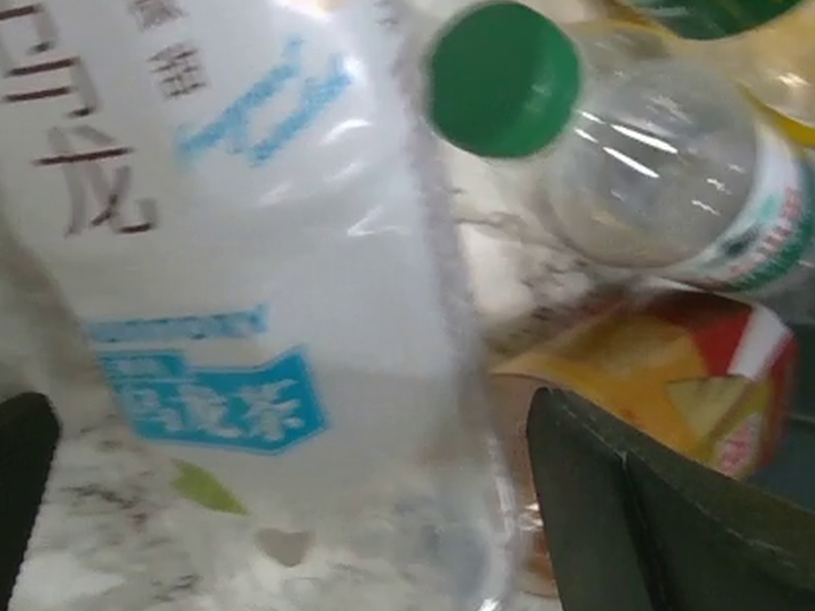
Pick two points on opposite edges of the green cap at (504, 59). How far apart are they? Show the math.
Actual size: about 3.2 cm
Endpoints: (504, 2), (504, 158)
Size in pixels = 158 - 2 = 156 px
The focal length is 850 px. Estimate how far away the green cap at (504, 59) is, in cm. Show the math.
Distance from the camera = focal length * actual size / size in pixels = 850 * 3.2 / 156 = 17.4 cm
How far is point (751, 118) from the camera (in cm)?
23.6
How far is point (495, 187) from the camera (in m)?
0.253
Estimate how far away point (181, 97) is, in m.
0.089
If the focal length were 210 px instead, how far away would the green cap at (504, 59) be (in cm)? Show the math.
Distance from the camera = focal length * actual size / size in pixels = 210 * 3.2 / 156 = 4.3 cm
